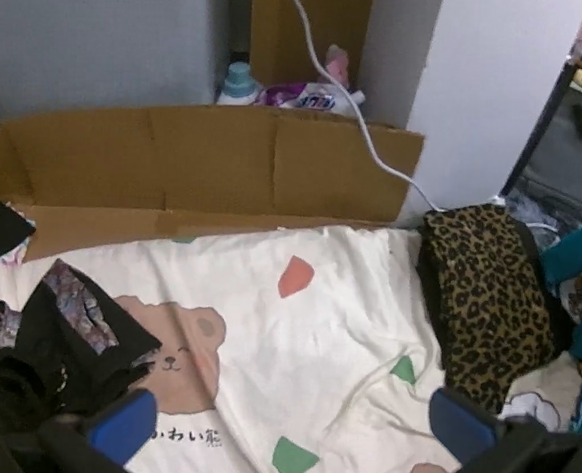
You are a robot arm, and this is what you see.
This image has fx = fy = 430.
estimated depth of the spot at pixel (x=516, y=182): 96.3 centimeters
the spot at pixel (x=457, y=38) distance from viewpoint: 57.2 centimeters
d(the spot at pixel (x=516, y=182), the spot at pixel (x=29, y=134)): 110.3 centimeters
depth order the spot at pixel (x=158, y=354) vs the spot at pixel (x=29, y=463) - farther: the spot at pixel (x=158, y=354)
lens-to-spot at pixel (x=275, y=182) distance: 78.2 centimeters
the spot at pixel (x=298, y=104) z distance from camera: 73.6 centimeters
